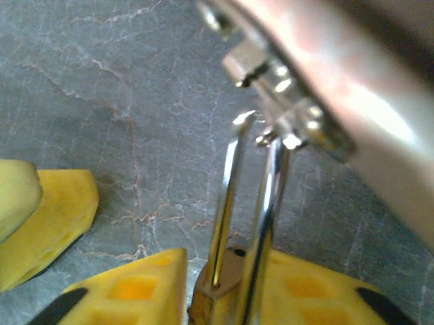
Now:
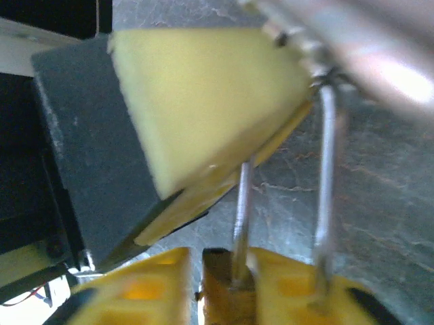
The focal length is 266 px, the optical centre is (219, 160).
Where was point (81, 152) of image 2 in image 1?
out of view
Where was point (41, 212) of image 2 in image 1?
out of view
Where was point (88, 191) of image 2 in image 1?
out of view
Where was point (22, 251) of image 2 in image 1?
out of view
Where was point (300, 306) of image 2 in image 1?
on the gripper
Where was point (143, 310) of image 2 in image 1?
on the gripper
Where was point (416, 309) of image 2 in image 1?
out of view
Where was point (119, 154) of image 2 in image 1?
out of view
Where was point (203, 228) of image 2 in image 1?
hidden
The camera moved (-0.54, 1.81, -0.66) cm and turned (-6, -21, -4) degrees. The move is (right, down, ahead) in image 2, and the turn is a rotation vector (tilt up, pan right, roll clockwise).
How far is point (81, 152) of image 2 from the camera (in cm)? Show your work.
Match in image 1: out of view, so can't triangulate
Depth ~ 6.0 cm
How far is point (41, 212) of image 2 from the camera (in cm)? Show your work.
Match in image 1: out of view, so can't triangulate
Depth ~ 7.9 cm
